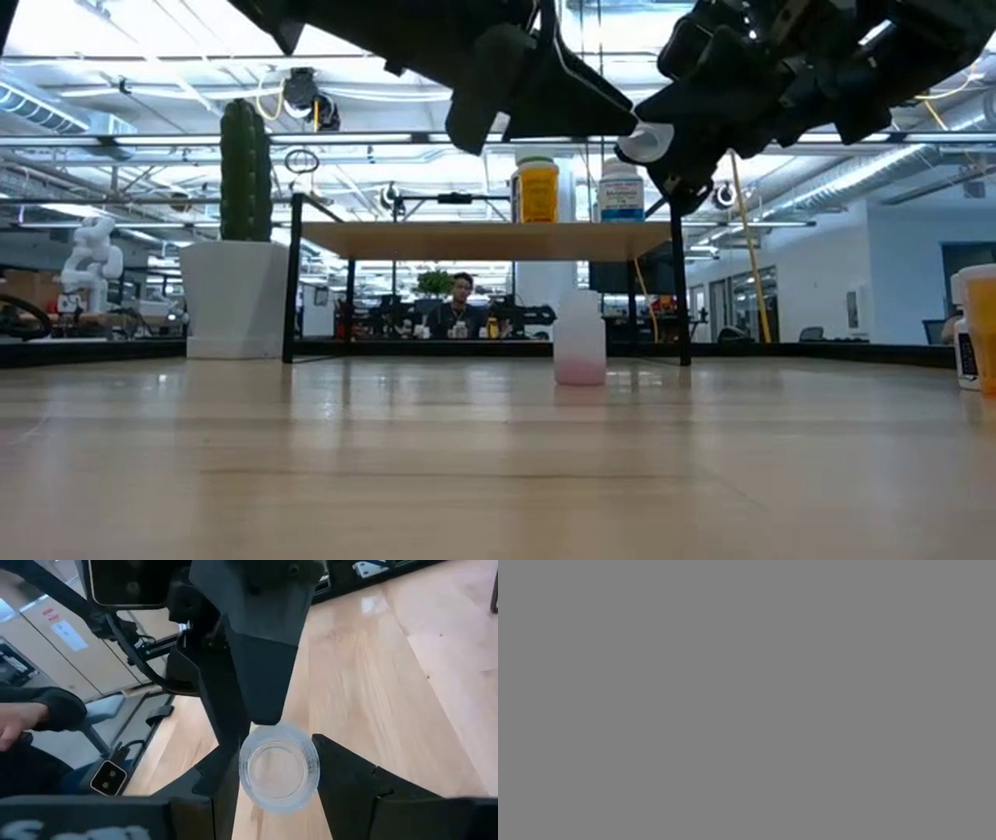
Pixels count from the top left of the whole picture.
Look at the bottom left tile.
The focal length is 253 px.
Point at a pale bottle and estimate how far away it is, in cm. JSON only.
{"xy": [279, 765], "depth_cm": 9.8}
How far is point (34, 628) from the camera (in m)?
2.26
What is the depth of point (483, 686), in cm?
25.7
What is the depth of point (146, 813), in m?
0.04
